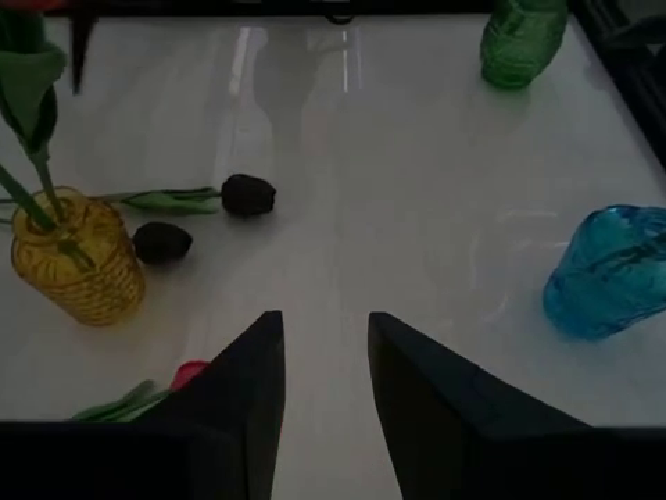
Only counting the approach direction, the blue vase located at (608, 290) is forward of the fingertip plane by 15.2 cm.
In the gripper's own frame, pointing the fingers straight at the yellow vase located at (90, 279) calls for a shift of 13.5 cm left and 6.0 cm down.
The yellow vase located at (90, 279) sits 22.0 cm from the gripper's fingertips.
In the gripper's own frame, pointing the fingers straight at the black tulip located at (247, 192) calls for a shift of 4.4 cm left and 2.9 cm down.
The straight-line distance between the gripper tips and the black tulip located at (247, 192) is 27.4 cm.
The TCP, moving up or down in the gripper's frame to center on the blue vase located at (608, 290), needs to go 6.2 cm down.
